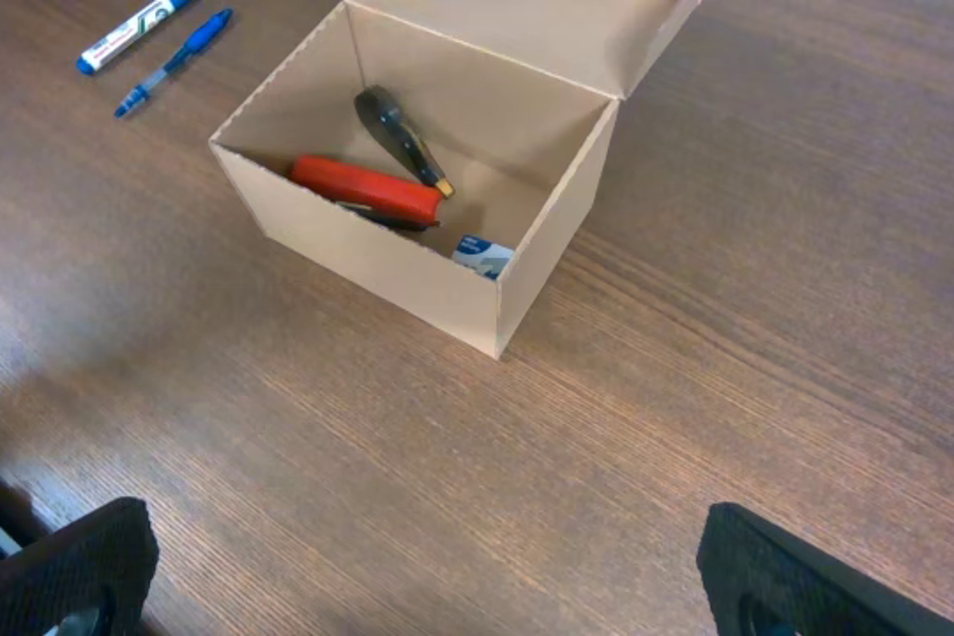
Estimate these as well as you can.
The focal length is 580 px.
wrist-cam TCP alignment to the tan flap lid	9.7 centimeters right / 7.9 centimeters up
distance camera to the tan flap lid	34.1 centimeters
